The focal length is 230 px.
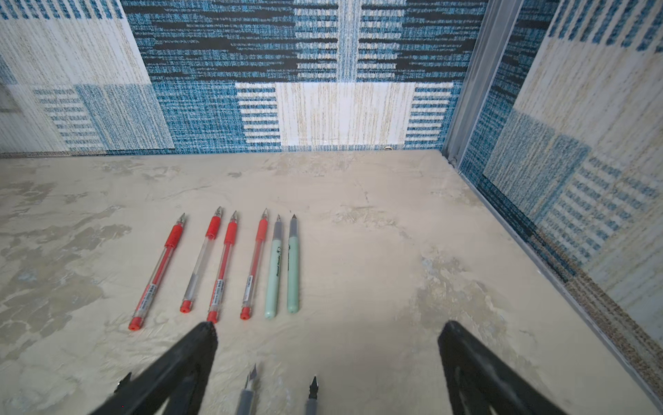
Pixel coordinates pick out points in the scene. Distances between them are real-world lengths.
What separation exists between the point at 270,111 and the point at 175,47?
6.69 inches

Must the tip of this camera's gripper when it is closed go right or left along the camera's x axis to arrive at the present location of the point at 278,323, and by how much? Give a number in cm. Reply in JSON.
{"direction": "left", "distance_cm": 4.2}

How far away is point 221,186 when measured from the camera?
0.357 metres

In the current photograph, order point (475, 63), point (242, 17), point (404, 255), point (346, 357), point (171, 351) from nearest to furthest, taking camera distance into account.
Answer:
point (171, 351) < point (346, 357) < point (404, 255) < point (242, 17) < point (475, 63)

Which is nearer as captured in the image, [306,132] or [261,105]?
[261,105]

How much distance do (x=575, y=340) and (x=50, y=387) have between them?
1.367ft

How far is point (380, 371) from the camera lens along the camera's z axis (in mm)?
181

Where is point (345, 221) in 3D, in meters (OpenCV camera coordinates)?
(0.023, 0.020, 0.305)

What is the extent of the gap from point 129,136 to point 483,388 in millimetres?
597

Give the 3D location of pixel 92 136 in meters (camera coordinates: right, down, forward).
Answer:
(-0.448, -0.121, 0.444)

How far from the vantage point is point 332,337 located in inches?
7.83

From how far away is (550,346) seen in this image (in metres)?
0.196

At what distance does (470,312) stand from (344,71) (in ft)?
1.248

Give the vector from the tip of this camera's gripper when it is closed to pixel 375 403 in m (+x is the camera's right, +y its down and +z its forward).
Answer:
(0.035, 0.082, 0.072)

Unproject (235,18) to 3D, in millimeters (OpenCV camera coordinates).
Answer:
(-143, -270, 362)

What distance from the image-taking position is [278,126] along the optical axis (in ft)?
1.495

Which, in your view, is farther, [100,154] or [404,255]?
[100,154]

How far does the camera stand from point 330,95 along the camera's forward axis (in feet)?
1.411

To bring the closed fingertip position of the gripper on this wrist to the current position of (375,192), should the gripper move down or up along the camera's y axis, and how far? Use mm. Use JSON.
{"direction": "up", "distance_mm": 68}

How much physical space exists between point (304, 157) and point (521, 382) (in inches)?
15.63

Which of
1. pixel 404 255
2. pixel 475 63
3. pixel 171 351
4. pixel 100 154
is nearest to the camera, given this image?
pixel 171 351

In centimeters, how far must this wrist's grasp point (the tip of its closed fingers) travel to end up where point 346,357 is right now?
11.5

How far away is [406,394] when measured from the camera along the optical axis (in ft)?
0.559

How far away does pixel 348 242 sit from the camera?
0.912 ft

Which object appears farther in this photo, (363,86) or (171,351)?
(363,86)

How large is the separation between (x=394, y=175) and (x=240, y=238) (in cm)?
25.6

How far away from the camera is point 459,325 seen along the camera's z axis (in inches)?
3.49
